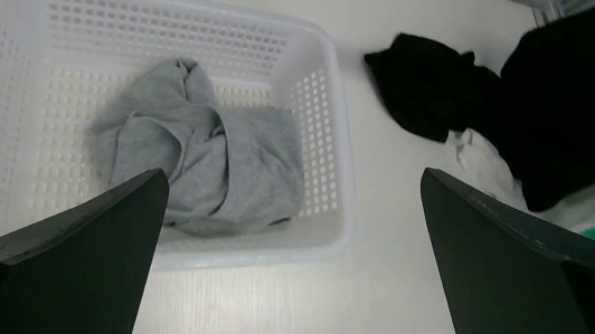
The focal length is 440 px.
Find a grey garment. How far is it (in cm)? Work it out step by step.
Location: (232, 161)
Edge pixels: (109, 105), (300, 206)
Apparent size = √((300 − 109)² + (206 − 105)²) = 216 px
Actual size ≈ 22.9 cm
Depth = focal length × actual size / apparent size = 440 × 22.9 / 216 = 46.6 cm
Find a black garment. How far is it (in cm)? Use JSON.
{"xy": [435, 92], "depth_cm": 65.8}
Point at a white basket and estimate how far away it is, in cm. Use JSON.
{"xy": [55, 44], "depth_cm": 45.8}
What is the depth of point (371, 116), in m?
0.631
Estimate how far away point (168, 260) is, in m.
0.357
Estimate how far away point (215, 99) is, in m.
0.499
